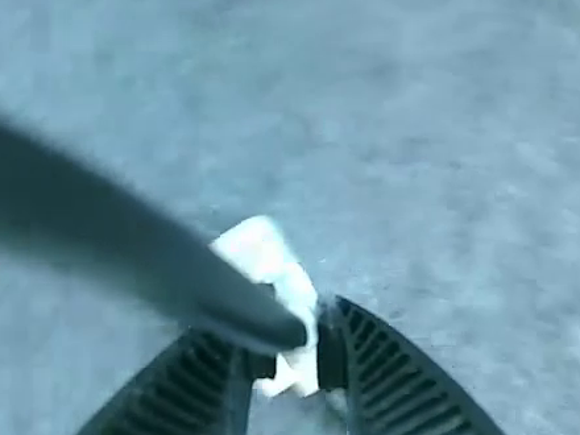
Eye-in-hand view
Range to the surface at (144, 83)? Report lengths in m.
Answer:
Estimated at 0.196 metres.
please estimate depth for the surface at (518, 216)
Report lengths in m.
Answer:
0.192 metres from the camera.
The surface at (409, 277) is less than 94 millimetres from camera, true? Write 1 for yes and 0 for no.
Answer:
0
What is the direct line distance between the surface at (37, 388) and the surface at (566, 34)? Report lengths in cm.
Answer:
Just about 20.6 centimetres.
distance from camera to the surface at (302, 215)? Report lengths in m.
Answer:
The surface at (302, 215) sits about 0.195 metres away.
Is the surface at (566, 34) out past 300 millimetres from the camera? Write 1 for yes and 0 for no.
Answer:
0
